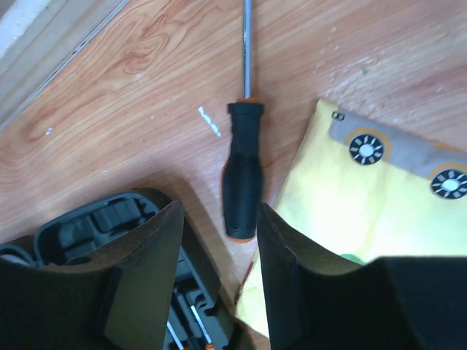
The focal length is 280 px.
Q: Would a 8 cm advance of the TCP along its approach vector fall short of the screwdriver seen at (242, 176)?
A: No
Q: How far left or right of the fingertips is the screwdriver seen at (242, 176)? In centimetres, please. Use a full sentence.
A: To line the gripper up with the screwdriver seen at (242, 176), it needs to move 1.4 cm right.
